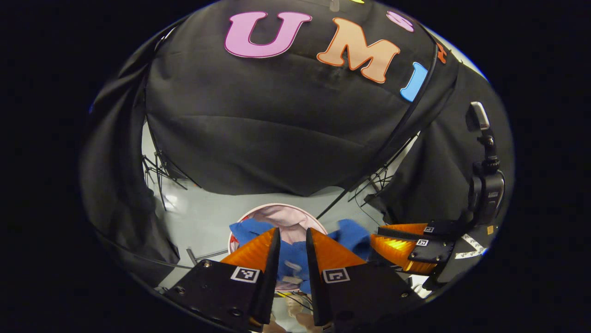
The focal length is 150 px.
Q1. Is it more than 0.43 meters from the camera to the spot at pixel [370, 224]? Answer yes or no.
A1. Yes

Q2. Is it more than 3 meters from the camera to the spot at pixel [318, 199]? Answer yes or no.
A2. No

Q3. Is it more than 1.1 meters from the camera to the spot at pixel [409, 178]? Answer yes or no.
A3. No

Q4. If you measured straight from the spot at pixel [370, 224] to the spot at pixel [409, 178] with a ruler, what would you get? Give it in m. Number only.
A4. 0.549

